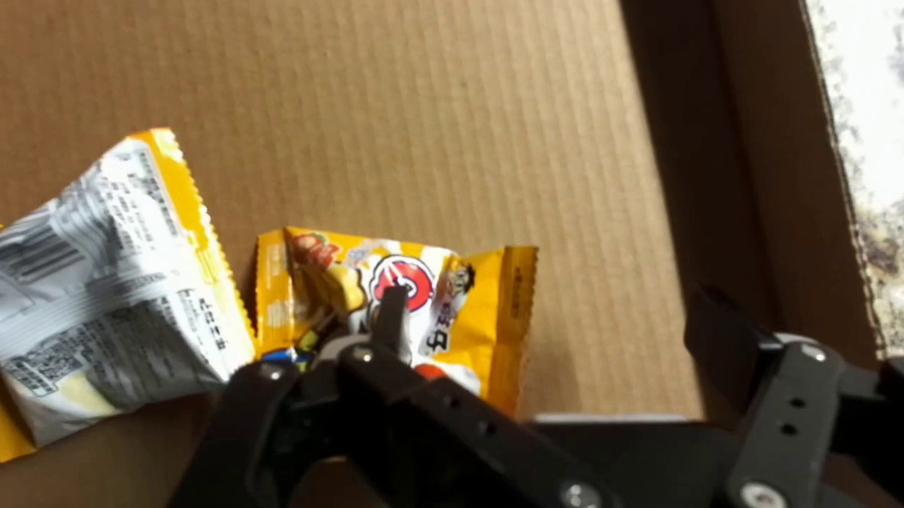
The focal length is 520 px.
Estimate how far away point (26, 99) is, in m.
0.205
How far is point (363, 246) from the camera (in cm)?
18.6
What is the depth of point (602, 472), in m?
0.083
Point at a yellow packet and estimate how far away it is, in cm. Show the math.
Location: (328, 272)
Opposite edges: (257, 308), (526, 330)
Span in pixels = √((526 - 257)² + (330 - 308)²) = 270 px
Real span ≈ 9.8 cm
Depth = focal length · real span / span in pixels = 520 · 9.8 / 270 = 18.9 cm
